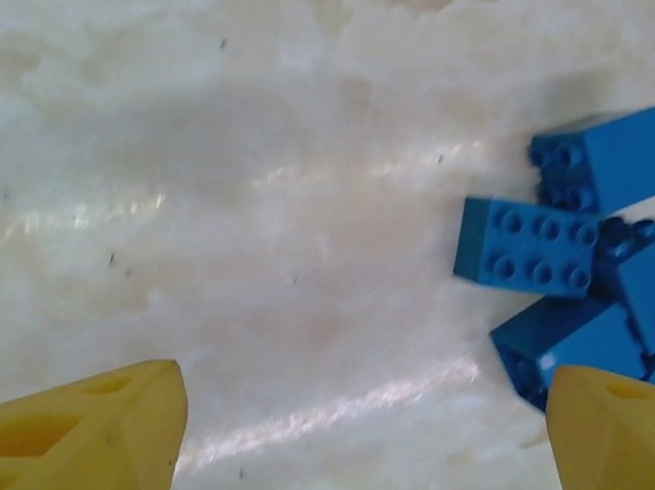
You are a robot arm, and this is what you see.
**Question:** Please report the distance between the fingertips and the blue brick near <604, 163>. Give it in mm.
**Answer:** The blue brick near <604, 163> is located 133 mm from the end effector's fingertips.

